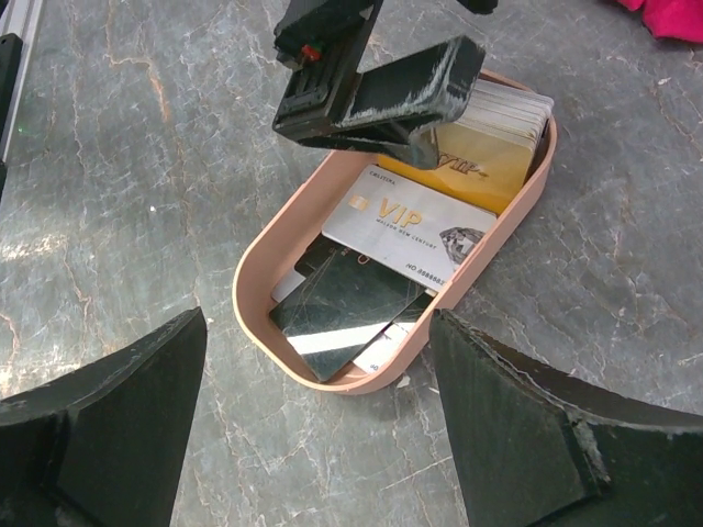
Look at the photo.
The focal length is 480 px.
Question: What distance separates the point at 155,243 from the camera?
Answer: About 13.1 inches

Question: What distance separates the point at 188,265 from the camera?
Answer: About 12.5 inches

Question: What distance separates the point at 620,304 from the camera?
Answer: About 9.6 inches

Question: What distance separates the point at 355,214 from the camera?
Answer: About 11.1 inches

